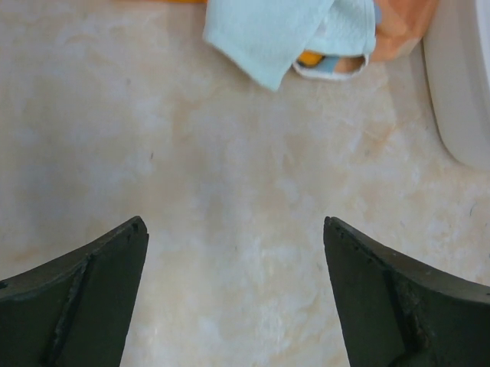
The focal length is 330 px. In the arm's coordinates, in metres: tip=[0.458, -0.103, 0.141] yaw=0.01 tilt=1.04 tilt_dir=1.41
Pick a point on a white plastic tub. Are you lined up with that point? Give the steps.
White plastic tub: at (468, 76)
Spot straight below the gripper: (191, 228)
Offset right in the picture ≈ 0.238 m
Offset up in the picture ≈ 0.137 m
Picture right, in the arm's axes = (cos(yaw), sin(yaw)) = (cos(0.01), sin(0.01)) = (1.000, 0.010)
Picture up, in the arm's axes = (-sin(yaw), cos(yaw)) = (-0.010, 1.000)
Move = offset right × picture right + offset up × picture up = 0.238 × (1.000, 0.010) + 0.137 × (-0.010, 1.000) = (0.237, 0.139) m
New position = tip + move = (0.458, -0.103) + (0.237, 0.139) = (0.695, 0.036) m
Distance to move = √(0.237² + 0.139²) = 0.275 m
Lined up (within 0.02 m)? 0.275 ≥ 0.02, so no
